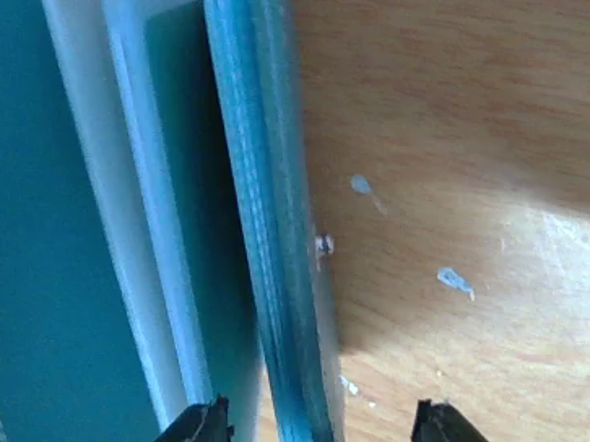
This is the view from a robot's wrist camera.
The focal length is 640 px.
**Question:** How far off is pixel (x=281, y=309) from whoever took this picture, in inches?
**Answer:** 4.0 inches.

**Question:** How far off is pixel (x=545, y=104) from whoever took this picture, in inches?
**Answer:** 4.7 inches.

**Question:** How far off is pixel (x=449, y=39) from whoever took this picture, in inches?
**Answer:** 4.8 inches.

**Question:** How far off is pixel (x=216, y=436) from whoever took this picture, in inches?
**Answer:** 3.5 inches.

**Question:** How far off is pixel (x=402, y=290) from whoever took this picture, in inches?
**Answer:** 5.9 inches.

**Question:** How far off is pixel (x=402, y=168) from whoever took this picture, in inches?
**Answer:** 5.4 inches.

